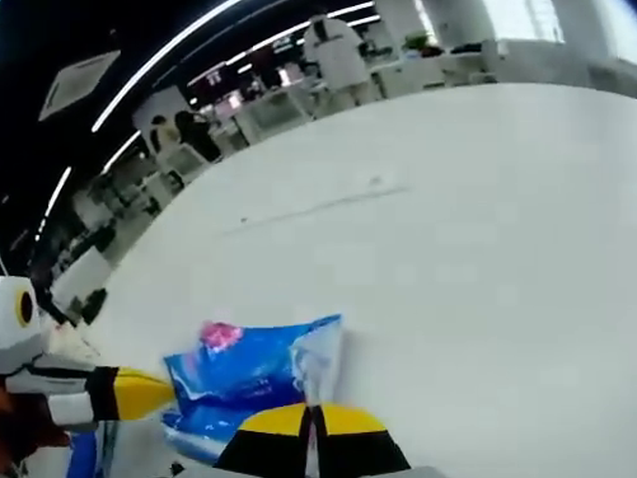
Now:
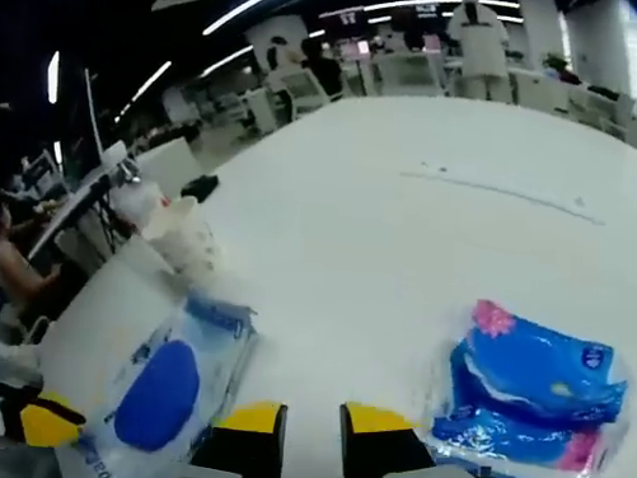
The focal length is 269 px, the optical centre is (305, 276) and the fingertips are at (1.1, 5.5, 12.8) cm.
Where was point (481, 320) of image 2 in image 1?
[209, 340]
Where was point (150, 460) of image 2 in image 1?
out of view
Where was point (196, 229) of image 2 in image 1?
[73, 344]
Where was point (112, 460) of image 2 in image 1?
out of view
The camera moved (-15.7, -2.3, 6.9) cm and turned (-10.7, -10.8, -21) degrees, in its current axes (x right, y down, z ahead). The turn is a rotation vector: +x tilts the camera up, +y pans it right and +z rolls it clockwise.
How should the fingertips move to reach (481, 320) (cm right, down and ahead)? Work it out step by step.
In image 1: (209, 340)
Lens distortion: too large to triangulate
Depth by eye ≈ 15.1 cm
Right of the camera ≈ 11.8 cm
Down from the camera ≈ 3.0 cm
From the fingertips = (right, down, depth) - fingertips = (11.8, 3.0, 15.1) - (1.1, 5.5, 12.8) = (10.7, -2.5, 2.3) cm
If I closed now, would that point be between the fingertips? no
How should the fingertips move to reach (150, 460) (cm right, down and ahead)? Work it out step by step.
In image 1: out of view, so can't triangulate
Depth by eye ≈ 14.3 cm
Right of the camera ≈ -11.7 cm
Down from the camera ≈ 14.0 cm
From the fingertips = (right, down, depth) - fingertips = (-11.7, 14.0, 14.3) - (1.1, 5.5, 12.8) = (-12.8, 8.5, 1.5) cm
If I closed now, would that point be between the fingertips? no
